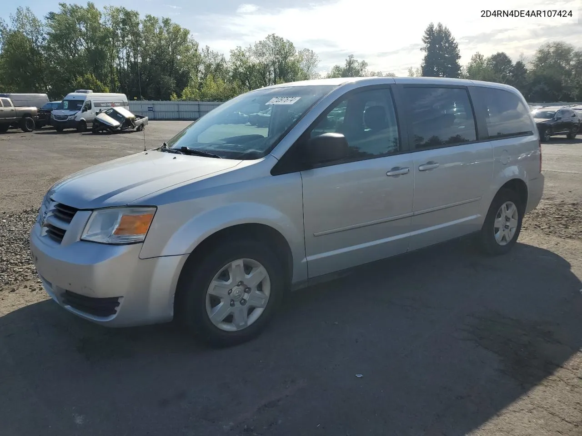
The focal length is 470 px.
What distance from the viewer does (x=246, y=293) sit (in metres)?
3.32

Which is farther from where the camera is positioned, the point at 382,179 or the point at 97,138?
the point at 97,138

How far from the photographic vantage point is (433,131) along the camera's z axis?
4.45m

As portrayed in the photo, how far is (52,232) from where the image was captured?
322 centimetres

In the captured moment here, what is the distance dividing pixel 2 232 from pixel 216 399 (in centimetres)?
483

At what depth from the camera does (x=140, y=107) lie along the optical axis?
5172 cm

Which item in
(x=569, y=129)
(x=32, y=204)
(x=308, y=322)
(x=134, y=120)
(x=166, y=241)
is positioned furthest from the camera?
(x=134, y=120)

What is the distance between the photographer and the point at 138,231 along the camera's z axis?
2893mm

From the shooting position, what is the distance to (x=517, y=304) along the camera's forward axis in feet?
13.4

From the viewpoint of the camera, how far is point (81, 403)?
8.82 feet

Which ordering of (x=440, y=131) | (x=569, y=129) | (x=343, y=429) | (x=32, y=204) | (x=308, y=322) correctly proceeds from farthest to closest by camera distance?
(x=569, y=129), (x=32, y=204), (x=440, y=131), (x=308, y=322), (x=343, y=429)

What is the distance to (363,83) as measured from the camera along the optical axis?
403 centimetres

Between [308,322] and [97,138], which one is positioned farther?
[97,138]

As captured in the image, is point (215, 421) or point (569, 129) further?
point (569, 129)

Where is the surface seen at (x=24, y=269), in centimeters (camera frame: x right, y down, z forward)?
(-274, 53, 480)

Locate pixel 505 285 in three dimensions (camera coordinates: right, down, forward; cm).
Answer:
(207, 66, 451)

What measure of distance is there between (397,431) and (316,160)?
188 centimetres

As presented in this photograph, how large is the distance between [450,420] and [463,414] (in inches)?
4.2

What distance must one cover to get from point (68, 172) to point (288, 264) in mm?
10296

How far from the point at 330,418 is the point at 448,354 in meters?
1.12

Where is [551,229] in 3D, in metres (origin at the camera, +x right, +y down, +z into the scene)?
(3.66, 0.16, 6.56)

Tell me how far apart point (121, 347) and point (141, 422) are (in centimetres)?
91

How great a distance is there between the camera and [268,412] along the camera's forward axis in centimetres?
262
